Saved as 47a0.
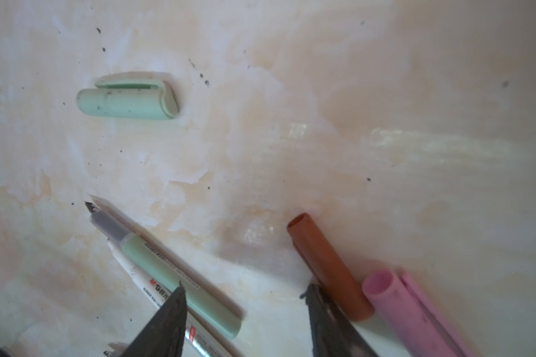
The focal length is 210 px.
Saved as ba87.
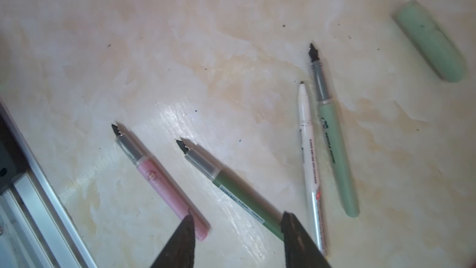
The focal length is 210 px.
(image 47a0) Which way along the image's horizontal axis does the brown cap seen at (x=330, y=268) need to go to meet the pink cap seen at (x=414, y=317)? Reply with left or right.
right

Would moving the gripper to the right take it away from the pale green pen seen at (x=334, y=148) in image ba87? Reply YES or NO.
NO

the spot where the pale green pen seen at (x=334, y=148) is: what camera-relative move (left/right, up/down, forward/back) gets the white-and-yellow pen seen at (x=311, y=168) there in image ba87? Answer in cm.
1.6 centimetres to the right; 1.4 centimetres up; 0.3 centimetres back

